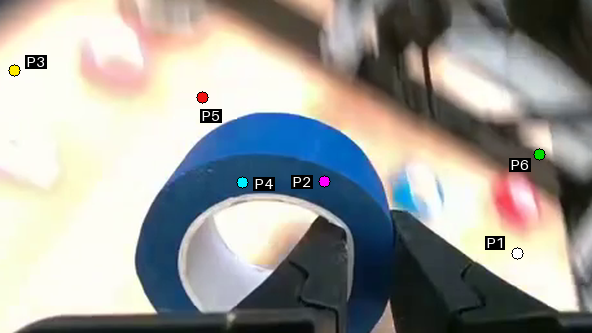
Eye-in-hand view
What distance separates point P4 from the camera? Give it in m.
0.09 metres.

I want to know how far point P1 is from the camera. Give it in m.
0.52 metres.

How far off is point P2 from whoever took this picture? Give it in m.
0.09 metres.

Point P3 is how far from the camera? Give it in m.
0.38 metres.

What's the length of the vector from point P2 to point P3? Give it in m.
0.40 metres.

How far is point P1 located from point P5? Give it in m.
0.43 metres.

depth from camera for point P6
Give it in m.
0.63 metres.

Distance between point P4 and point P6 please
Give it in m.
0.67 metres.

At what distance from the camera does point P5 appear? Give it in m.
0.45 metres.

